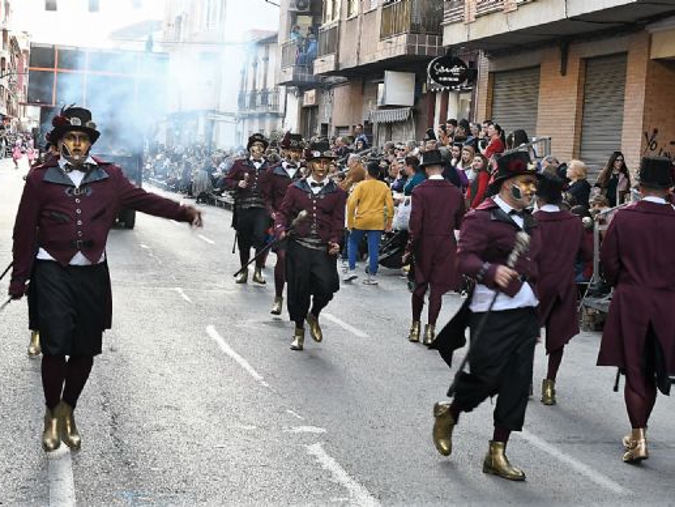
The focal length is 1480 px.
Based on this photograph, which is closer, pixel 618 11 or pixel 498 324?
pixel 498 324

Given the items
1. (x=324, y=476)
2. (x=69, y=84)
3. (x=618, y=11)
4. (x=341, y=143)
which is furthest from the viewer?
(x=69, y=84)

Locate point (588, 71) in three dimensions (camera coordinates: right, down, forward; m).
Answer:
(4.46, -3.25, 26.43)

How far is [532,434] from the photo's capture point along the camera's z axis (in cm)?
922

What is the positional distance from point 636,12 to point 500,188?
15.0 metres

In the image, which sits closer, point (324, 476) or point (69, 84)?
point (324, 476)

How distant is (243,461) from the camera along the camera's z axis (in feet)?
25.5

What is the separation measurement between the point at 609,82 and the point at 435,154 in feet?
41.8

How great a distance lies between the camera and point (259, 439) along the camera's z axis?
27.6 feet

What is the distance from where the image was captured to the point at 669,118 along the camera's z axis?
77.0 feet

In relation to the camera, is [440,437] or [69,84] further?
[69,84]

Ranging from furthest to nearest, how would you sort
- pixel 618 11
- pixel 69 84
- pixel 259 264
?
pixel 69 84 → pixel 618 11 → pixel 259 264

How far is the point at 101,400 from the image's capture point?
9404 millimetres

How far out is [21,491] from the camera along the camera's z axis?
687 cm

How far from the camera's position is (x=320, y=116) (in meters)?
49.9

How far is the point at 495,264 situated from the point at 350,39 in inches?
1272

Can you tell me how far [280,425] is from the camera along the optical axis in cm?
887

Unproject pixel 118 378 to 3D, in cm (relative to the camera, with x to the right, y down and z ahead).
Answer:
(-153, 87, 1032)

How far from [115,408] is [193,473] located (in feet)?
6.13

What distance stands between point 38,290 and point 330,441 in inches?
74.2

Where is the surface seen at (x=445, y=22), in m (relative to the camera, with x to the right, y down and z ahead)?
(2.27, -4.83, 31.03)

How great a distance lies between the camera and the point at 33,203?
26.1ft

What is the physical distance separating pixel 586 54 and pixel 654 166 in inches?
706
